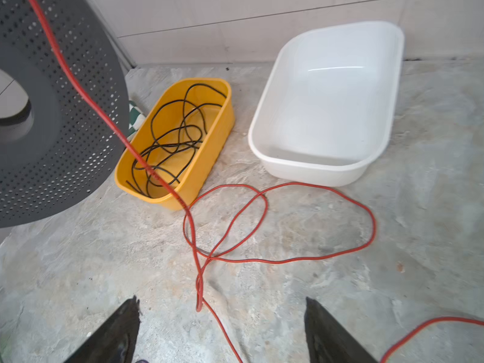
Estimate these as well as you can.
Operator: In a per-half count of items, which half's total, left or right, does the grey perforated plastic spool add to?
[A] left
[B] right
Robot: [A] left
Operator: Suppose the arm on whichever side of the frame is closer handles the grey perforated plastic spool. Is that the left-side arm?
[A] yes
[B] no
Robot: [A] yes
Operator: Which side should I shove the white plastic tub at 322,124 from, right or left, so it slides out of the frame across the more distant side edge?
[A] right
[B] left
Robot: [A] right
